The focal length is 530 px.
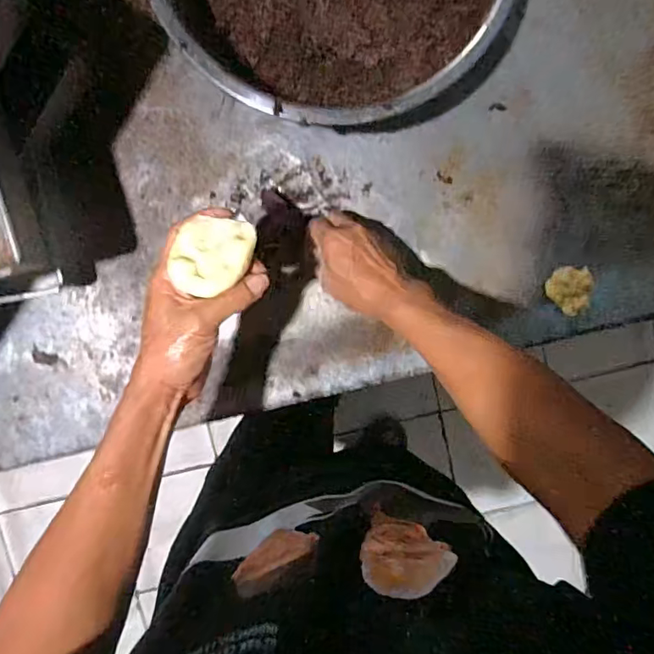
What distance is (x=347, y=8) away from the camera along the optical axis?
54.1 cm

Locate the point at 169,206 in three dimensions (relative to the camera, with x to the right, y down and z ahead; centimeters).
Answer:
(-17.8, -13.7, 60.0)

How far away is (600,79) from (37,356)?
0.73 metres

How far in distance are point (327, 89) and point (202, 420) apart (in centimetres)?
40.3

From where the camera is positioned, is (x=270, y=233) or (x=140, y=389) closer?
(x=140, y=389)

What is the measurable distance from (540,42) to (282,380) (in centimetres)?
48.6

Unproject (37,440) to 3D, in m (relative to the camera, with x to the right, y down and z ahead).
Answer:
(-0.341, 0.134, 0.624)

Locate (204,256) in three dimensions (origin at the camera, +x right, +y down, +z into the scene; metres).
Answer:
(-0.094, -0.054, 0.406)

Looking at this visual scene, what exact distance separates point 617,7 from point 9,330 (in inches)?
30.91

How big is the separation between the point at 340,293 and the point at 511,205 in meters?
0.26

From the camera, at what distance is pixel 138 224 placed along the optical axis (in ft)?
1.98

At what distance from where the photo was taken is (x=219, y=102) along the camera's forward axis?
1.917 feet

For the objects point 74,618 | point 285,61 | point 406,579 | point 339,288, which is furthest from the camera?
point 285,61

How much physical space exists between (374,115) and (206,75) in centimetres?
20.5

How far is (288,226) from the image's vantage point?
2.011 feet

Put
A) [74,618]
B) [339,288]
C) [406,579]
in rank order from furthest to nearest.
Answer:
[339,288] > [74,618] > [406,579]

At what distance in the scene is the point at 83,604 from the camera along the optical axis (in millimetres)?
361

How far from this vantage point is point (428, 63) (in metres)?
0.55

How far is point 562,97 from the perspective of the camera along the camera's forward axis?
24.20 inches

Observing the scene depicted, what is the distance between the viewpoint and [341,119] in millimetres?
495

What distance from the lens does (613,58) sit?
23.92 inches

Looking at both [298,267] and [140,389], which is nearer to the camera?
[140,389]

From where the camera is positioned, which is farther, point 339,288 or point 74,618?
point 339,288
